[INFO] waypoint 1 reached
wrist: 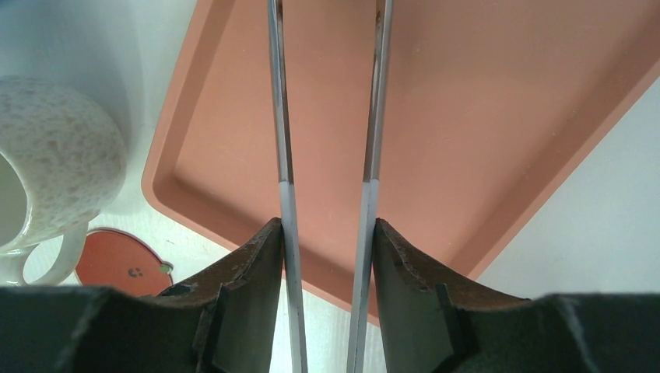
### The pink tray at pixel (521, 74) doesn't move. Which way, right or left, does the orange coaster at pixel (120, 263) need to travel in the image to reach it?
right

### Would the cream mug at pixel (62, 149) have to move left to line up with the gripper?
no

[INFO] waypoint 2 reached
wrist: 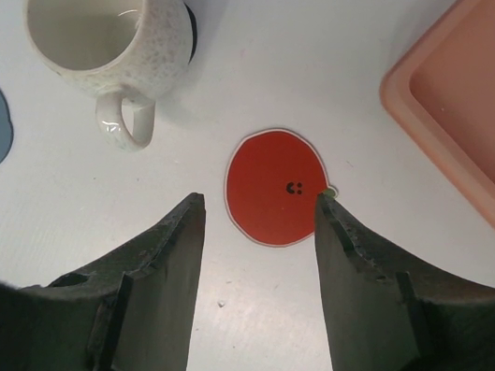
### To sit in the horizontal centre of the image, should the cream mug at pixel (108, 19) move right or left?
right

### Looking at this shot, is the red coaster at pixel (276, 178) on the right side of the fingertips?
yes

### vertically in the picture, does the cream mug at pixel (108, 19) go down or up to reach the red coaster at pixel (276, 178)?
down

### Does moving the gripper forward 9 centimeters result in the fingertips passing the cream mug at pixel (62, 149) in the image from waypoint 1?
yes

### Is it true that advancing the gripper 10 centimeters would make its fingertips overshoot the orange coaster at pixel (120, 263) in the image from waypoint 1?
yes

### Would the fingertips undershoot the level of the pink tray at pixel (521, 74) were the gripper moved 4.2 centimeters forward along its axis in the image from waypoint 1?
yes

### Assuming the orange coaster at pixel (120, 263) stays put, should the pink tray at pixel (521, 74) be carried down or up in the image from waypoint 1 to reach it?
down

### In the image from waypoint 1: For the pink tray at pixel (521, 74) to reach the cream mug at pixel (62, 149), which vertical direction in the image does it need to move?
down

